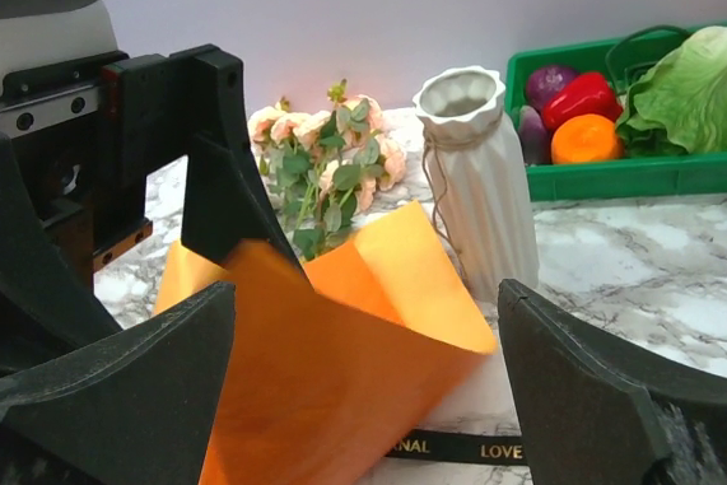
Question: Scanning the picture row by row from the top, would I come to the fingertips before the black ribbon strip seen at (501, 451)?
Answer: Yep

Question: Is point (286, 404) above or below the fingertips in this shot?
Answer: Below

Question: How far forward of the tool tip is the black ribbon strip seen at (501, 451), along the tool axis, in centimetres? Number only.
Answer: 4.5

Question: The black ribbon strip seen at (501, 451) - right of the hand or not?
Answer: Yep

